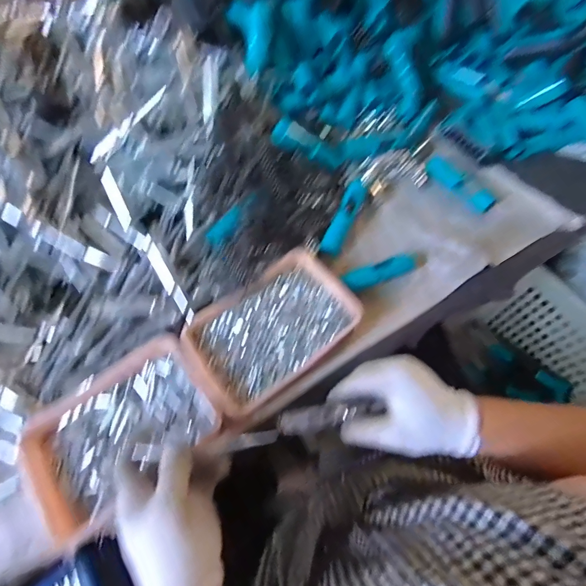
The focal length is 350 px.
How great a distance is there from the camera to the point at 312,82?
0.554m

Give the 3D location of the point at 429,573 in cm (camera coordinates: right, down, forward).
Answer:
(8.9, 18.2, 22.9)

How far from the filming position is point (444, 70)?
699 mm

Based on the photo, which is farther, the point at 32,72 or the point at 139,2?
the point at 139,2

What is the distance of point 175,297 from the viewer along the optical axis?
18.60 inches

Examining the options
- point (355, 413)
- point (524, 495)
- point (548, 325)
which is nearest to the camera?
point (524, 495)

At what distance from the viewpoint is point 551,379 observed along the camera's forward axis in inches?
33.98

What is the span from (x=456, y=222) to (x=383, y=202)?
0.379 feet

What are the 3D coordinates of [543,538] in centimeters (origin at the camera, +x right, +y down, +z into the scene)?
(15.4, 15.1, 21.7)

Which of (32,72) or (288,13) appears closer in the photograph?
(32,72)

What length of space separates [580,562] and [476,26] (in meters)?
0.826

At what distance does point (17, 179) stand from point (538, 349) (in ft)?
3.736

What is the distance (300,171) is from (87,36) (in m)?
0.349

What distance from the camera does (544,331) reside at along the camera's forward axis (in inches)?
34.93

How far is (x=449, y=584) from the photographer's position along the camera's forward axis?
212 millimetres

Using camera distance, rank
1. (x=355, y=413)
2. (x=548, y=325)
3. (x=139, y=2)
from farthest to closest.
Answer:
(x=548, y=325), (x=139, y=2), (x=355, y=413)

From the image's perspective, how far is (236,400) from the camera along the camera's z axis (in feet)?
1.354

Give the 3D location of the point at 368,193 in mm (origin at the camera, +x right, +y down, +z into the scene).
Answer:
(120, -158, 564)

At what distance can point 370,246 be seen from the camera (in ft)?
1.772

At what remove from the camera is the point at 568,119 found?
0.592m

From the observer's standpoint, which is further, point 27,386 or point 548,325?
point 548,325

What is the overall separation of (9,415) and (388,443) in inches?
17.12

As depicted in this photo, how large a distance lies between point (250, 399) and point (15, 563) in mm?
287
